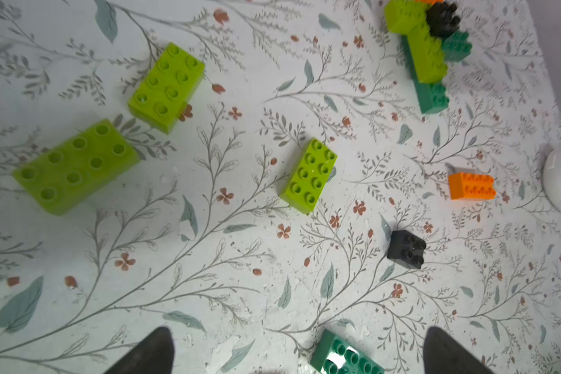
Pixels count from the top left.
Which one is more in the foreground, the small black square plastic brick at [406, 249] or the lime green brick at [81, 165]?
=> The closer one is the lime green brick.
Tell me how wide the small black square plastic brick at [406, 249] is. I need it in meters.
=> I'd say 0.037 meters.
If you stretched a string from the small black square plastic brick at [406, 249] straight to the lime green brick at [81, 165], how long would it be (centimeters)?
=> Looks like 29.5 centimeters.
